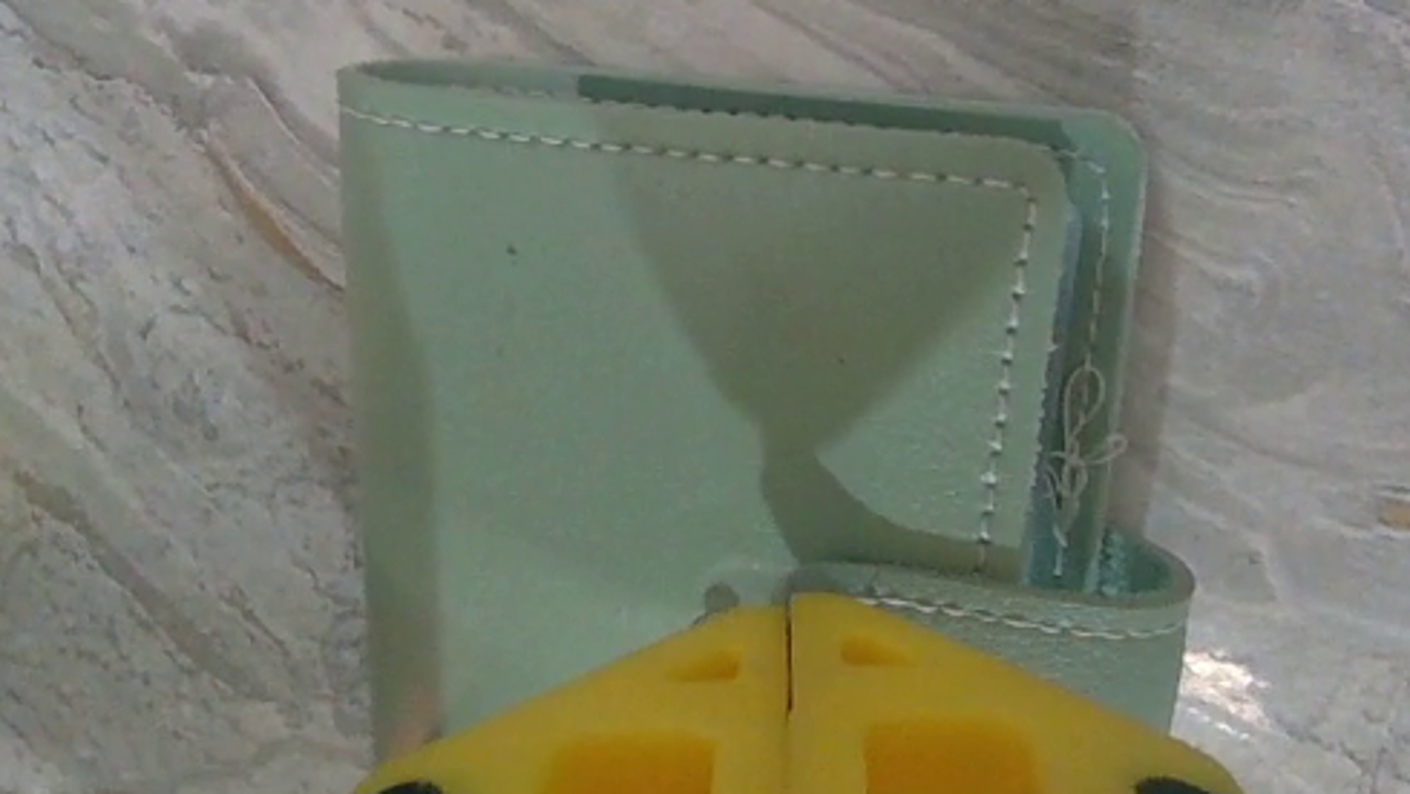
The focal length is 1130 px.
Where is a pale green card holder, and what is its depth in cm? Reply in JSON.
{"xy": [709, 346], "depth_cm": 10.2}
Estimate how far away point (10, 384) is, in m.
0.152
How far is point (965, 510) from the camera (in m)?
0.101
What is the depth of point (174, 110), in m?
0.136
